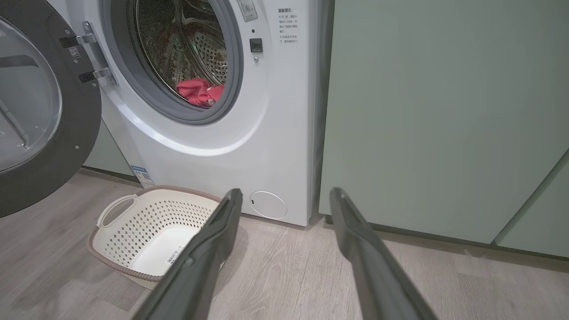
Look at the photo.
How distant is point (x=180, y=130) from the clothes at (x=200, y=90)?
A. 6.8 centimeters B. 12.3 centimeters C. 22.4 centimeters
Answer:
B
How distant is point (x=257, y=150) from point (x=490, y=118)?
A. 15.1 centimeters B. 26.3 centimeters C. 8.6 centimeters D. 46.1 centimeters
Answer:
D
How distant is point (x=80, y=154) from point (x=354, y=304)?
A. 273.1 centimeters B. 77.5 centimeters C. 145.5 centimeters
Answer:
B
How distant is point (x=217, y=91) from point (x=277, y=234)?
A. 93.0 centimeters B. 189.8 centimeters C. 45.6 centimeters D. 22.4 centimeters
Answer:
C
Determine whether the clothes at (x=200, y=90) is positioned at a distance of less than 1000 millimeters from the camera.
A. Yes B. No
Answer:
A
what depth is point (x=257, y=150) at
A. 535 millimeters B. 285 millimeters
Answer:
A
